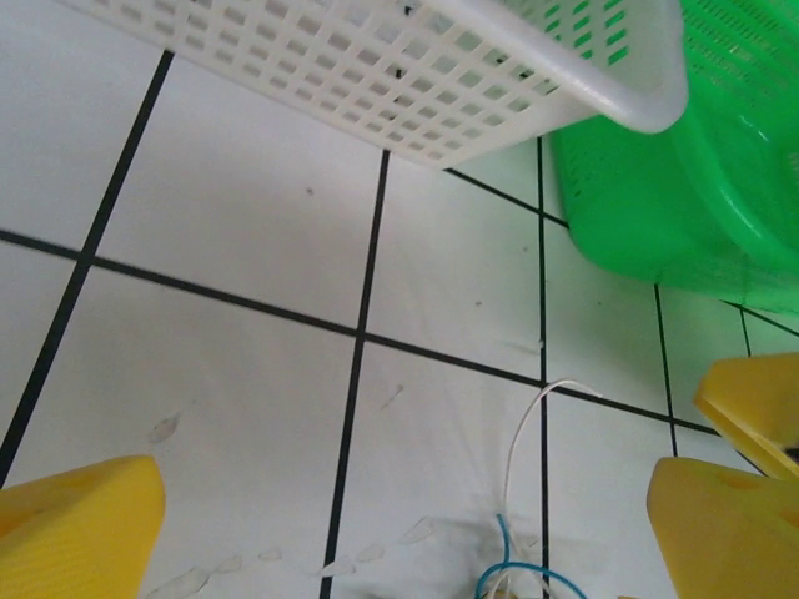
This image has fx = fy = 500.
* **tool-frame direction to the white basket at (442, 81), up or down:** up
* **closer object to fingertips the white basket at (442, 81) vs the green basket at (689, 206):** white basket
